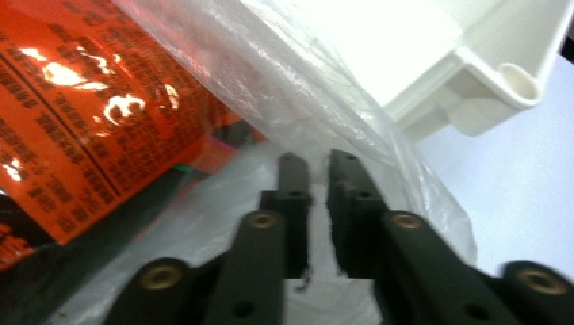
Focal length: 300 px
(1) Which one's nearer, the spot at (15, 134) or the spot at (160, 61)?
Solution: The spot at (15, 134).
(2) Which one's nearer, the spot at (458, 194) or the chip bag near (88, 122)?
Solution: The chip bag near (88, 122).
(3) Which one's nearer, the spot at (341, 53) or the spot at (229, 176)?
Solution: The spot at (229, 176).
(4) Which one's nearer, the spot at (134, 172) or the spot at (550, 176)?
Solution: The spot at (134, 172).
